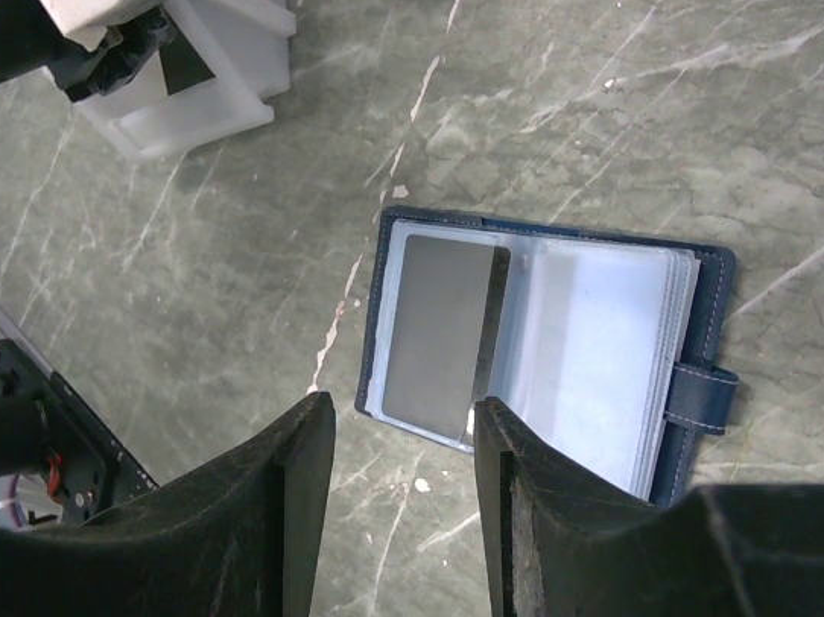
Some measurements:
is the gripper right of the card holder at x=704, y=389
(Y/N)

N

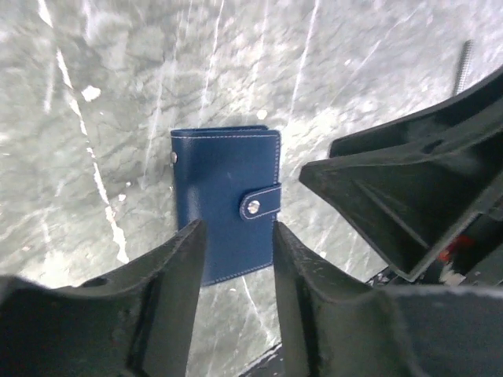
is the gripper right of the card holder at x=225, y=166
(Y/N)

Y

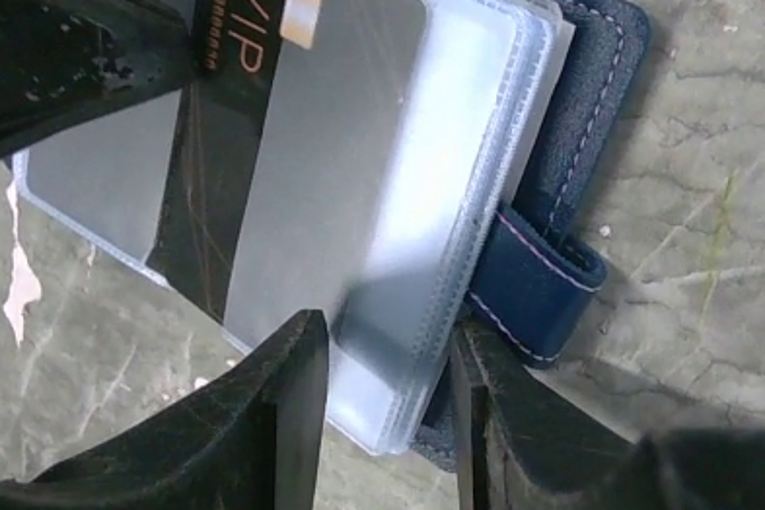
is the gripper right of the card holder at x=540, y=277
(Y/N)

N

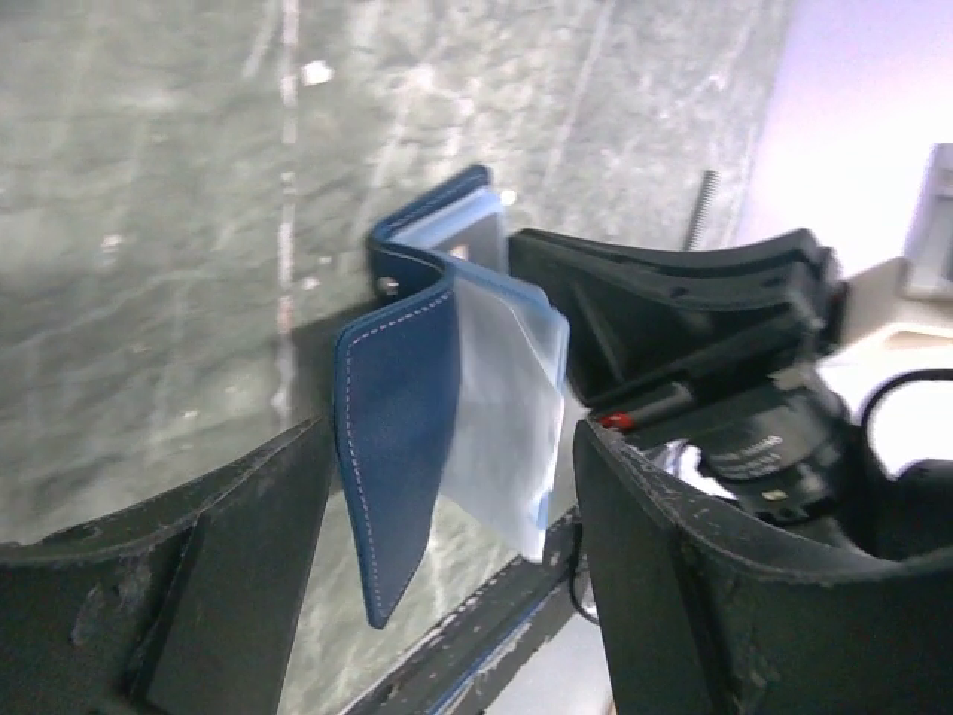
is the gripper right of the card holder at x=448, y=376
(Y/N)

Y

